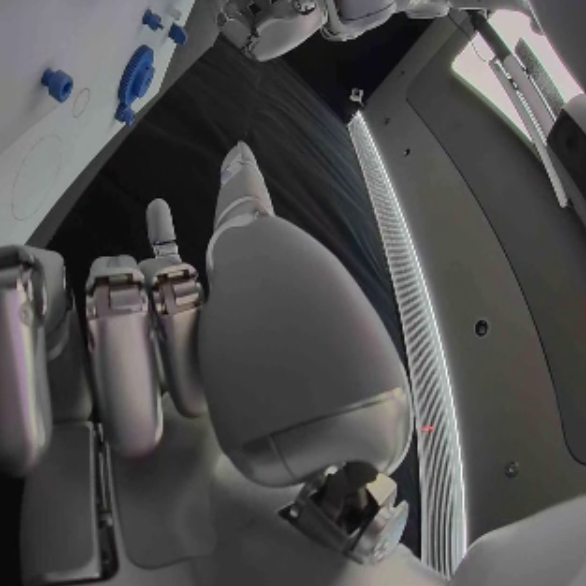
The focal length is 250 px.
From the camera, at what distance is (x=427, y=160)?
199.7 cm

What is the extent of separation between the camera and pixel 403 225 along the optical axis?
1959mm

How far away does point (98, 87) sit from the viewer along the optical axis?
138 mm

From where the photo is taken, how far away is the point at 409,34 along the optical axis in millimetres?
2364

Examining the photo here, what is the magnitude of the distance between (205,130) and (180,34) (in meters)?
0.83

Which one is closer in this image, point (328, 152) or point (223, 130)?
point (223, 130)

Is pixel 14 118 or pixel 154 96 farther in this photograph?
pixel 154 96

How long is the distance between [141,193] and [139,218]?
0.08 metres

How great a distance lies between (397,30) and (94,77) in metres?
3.61

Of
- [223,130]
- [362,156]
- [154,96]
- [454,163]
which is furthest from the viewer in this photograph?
[362,156]

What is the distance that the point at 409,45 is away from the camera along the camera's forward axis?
2457mm

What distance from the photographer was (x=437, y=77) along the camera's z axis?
6.798 feet

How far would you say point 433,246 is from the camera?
1.77 meters

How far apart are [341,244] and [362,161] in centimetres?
147.9

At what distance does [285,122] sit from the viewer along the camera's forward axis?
1679 millimetres

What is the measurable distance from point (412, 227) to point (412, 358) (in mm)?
909

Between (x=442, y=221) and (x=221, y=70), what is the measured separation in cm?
181.3

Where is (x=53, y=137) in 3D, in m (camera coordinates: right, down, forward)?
(-0.172, -0.085, 0.109)

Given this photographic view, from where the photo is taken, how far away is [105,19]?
0.09 meters

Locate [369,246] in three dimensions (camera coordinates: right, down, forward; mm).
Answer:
(596, -270, 1908)

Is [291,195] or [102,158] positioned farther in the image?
[291,195]

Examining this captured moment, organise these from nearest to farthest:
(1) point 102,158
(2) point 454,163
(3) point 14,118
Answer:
(3) point 14,118 → (1) point 102,158 → (2) point 454,163

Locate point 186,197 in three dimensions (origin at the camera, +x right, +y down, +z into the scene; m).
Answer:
(-0.363, -0.259, 0.776)
